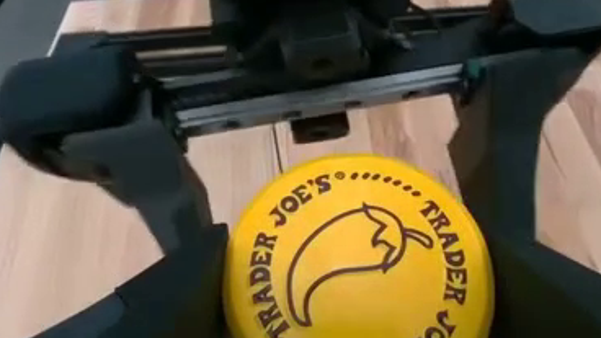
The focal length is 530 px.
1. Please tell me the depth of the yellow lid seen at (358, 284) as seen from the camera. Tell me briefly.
Roughly 88 millimeters.
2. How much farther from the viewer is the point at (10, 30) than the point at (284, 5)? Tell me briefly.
1865 millimeters.
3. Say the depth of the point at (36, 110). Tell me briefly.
About 144 millimeters from the camera.
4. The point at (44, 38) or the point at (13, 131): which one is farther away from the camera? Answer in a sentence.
The point at (44, 38) is farther.
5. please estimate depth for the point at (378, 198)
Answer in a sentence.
The depth is 96 millimeters.
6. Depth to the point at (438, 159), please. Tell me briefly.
542 millimeters, roughly.
